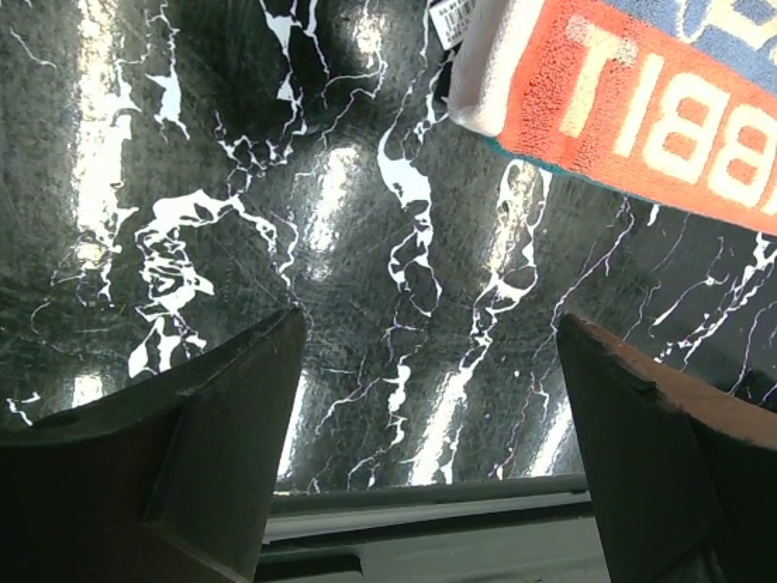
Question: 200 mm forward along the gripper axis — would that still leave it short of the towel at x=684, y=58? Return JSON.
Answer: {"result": false}

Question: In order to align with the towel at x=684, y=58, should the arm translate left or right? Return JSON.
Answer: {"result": "right"}

